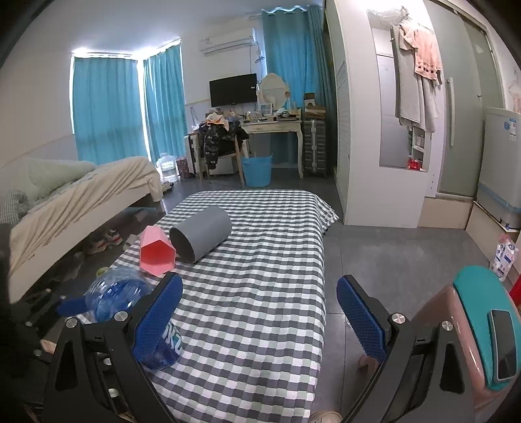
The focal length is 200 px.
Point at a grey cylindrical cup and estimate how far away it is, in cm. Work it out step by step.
Position in the image: (203, 231)
Opposite edges: (191, 216), (211, 249)
Span in pixels = sqrt((211 - 191)^2 + (249 - 216)^2) = 39 px
True span ≈ 6.5 cm
Distance = focal length * true span / span in pixels = 200 * 6.5 / 39 = 33.3 cm
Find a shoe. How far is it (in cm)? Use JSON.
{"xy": [113, 238], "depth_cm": 127.2}
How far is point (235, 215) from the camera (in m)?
0.474
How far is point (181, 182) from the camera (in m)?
2.665
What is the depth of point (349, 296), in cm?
9.4
